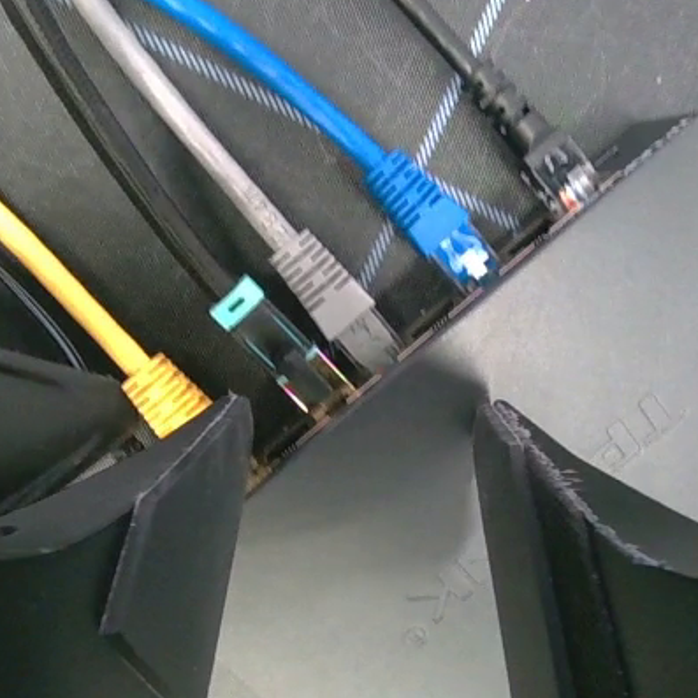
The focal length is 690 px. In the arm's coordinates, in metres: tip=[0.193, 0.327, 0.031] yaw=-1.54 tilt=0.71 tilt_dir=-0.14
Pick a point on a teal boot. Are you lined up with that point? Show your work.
Teal boot: at (268, 341)
Going straight down, the gripper lands at: (358, 422)
Offset right in the picture ≈ -0.019 m
Offset up in the picture ≈ 0.018 m
Picture right, in the arm's axes = (cos(yaw), sin(yaw)) = (cos(-1.54), sin(-1.54)) = (0.031, -1.000)
Picture up, in the arm's axes = (-sin(yaw), cos(yaw)) = (1.000, 0.031)
Move = offset right * picture right + offset up * picture up = -0.019 * (0.031, -1.000) + 0.018 * (1.000, 0.031) = (0.017, 0.020) m
New position = tip + move = (0.193, 0.327) + (0.017, 0.020) = (0.210, 0.347) m
Distance to move = sqrt(0.017^2 + 0.020^2) = 0.026 m
Lined up (within 0.02 m)? 0.026 >= 0.02, so no
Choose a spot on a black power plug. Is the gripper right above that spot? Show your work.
Black power plug: at (537, 136)
Going straight down, the gripper lands at: (358, 422)
Offset right in the picture ≈ 0.040 m
Offset up in the picture ≈ 0.062 m
Picture right, in the arm's axes = (cos(yaw), sin(yaw)) = (cos(-1.54), sin(-1.54)) = (0.031, -1.000)
Picture up, in the arm's axes = (-sin(yaw), cos(yaw)) = (1.000, 0.031)
Move = offset right * picture right + offset up * picture up = 0.040 * (0.031, -1.000) + 0.062 * (1.000, 0.031) = (0.063, -0.038) m
New position = tip + move = (0.193, 0.327) + (0.063, -0.038) = (0.256, 0.289) m
Distance to move = sqrt(0.063^2 + (-0.038)^2) = 0.074 m
Lined up (within 0.02 m)? 0.074 >= 0.02, so no
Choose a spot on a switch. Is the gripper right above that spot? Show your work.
Switch: at (651, 375)
Going straight down, the gripper lands at: (358, 422)
Offset right in the picture ≈ 0.067 m
Offset up in the picture ≈ 0.009 m
Picture right, in the arm's axes = (cos(yaw), sin(yaw)) = (cos(-1.54), sin(-1.54)) = (0.031, -1.000)
Picture up, in the arm's axes = (-sin(yaw), cos(yaw)) = (1.000, 0.031)
Move = offset right * picture right + offset up * picture up = 0.067 * (0.031, -1.000) + 0.009 * (1.000, 0.031) = (0.011, -0.067) m
New position = tip + move = (0.193, 0.327) + (0.011, -0.067) = (0.204, 0.260) m
Distance to move = sqrt(0.011^2 + (-0.067)^2) = 0.068 m
Lined up (within 0.02 m)? 0.068 >= 0.02, so no
